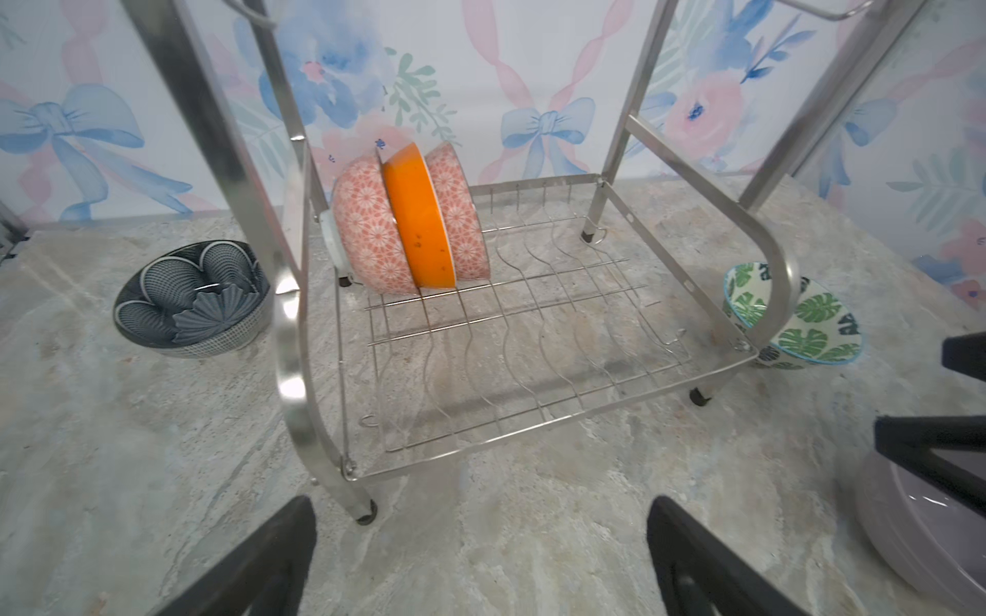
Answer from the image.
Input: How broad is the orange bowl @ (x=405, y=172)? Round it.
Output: Best guess: 3 centimetres.
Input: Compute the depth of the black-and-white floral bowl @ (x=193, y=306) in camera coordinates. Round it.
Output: The camera is 33 centimetres from the black-and-white floral bowl @ (x=193, y=306).
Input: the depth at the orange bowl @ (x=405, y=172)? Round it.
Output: I'd say 25 centimetres.
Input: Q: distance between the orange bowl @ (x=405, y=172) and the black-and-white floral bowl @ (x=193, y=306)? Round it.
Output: 25 centimetres or so.
